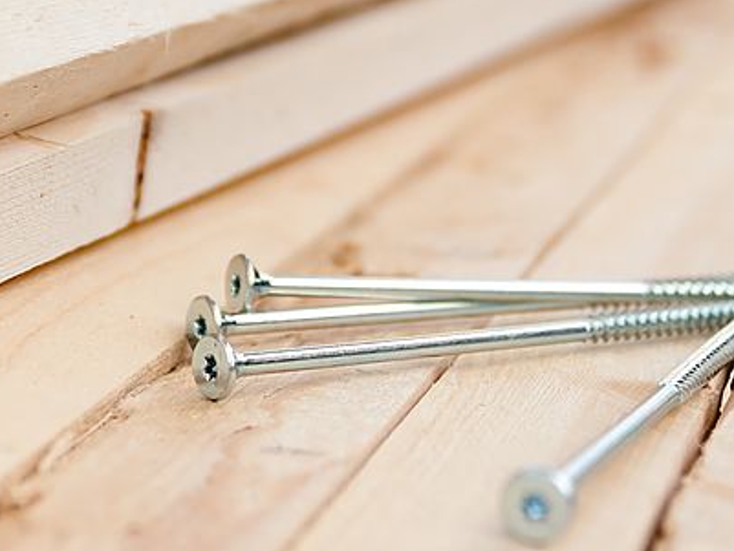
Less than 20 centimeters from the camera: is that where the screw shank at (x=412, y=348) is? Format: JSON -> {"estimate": false}
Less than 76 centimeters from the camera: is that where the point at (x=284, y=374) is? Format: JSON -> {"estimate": true}
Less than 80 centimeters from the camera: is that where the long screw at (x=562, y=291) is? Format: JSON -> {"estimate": true}
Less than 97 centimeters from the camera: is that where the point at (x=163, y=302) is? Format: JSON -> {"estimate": true}
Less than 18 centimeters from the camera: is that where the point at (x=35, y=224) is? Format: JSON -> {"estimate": false}
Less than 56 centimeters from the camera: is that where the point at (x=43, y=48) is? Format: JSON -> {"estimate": true}
